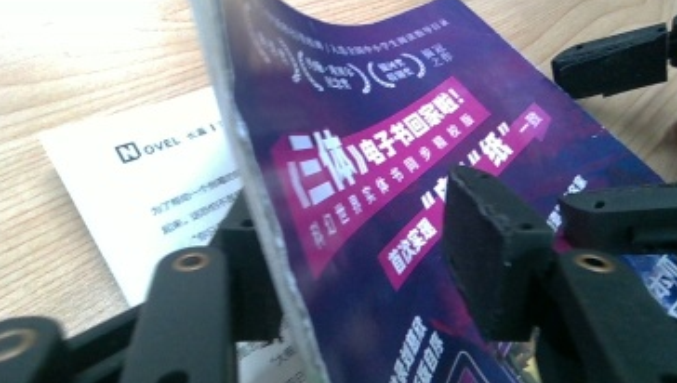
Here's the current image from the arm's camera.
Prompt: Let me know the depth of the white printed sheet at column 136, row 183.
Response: 13.0 cm.

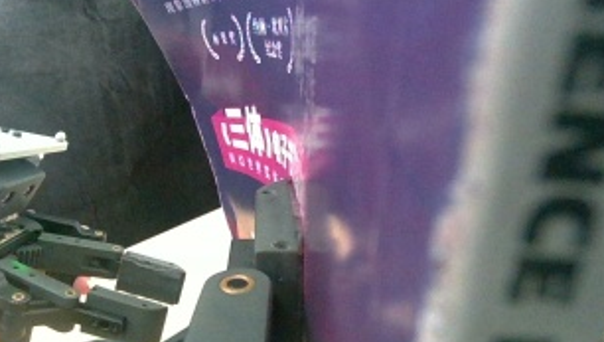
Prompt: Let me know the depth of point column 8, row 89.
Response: 106.0 cm.

